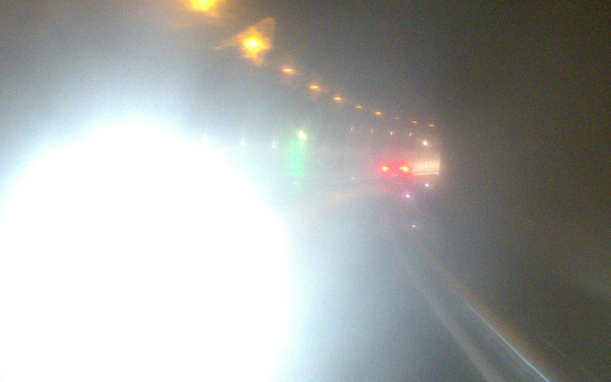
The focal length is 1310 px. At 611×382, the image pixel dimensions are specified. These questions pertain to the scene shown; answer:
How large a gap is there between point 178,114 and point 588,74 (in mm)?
36146

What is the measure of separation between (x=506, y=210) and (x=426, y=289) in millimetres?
6493

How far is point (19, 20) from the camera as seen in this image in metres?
28.0

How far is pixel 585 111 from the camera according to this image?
603 inches

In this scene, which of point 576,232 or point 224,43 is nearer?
point 576,232

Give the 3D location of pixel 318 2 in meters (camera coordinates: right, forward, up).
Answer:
(0.28, 28.92, 4.12)

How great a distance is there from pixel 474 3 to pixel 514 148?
11.4 ft

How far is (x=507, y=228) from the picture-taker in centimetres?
2183

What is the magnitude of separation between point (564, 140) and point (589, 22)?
2.35 m

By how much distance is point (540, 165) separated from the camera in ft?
61.8

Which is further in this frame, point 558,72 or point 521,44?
point 521,44

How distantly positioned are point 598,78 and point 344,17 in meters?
18.2

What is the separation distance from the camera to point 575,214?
15820mm

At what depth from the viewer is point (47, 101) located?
3225cm

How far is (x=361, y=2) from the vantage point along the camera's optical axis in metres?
29.1

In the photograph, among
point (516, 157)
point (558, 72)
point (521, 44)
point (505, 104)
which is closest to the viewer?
point (558, 72)

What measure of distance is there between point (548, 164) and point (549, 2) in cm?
254

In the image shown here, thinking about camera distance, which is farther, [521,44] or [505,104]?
[505,104]

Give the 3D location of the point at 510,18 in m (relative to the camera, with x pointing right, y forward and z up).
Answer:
(3.24, 20.73, 2.71)

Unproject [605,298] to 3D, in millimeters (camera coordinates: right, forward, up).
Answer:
(2967, 13006, -1056)

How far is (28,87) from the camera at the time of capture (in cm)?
3051

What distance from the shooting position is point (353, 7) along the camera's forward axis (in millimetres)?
29926

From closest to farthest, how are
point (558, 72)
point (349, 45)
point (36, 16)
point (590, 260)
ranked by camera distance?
point (590, 260) → point (558, 72) → point (36, 16) → point (349, 45)
